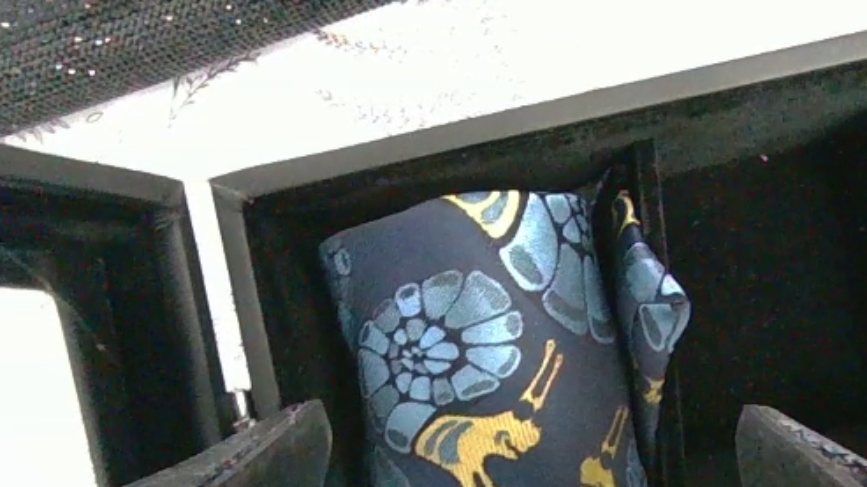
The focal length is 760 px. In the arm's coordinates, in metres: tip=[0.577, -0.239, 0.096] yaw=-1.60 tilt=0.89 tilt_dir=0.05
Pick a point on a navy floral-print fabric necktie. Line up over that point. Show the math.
Navy floral-print fabric necktie: at (509, 373)
Where the gripper would land: (525, 423)
Error right in the picture ≈ -0.002 m
Error up in the picture ≈ 0.010 m
Picture right, in the arm's axes = (cos(yaw), sin(yaw)) = (cos(-1.60), sin(-1.60)) = (-0.029, -1.000)
Picture up, in the arm's axes = (-sin(yaw), cos(yaw)) = (1.000, -0.029)
Move = error right * picture right + error up * picture up = -0.002 * (-0.029, -1.000) + 0.010 * (1.000, -0.029) = (0.010, 0.002) m
Target = tip + move = (0.577, -0.239) + (0.010, 0.002) = (0.587, -0.237) m
Length of the move = sqrt(0.010^2 + 0.002^2) = 0.010 m
Already lined up (within 0.02 m)? 0.010 < 0.02, so yes
